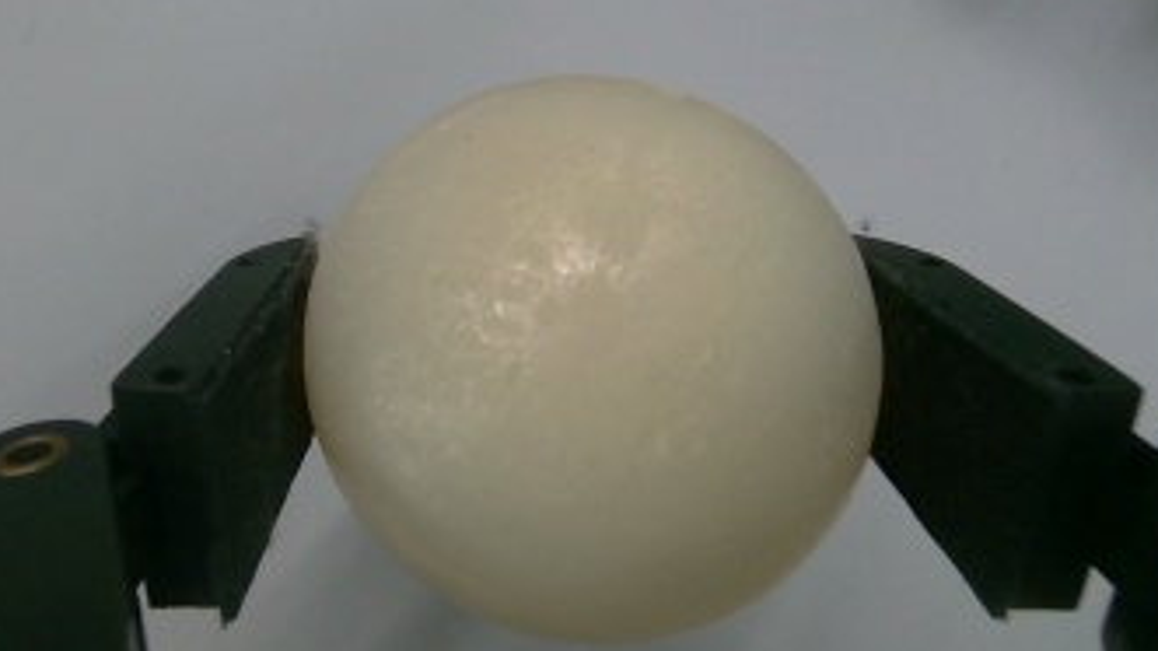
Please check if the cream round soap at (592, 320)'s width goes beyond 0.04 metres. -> yes
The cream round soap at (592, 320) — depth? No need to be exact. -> 7 centimetres
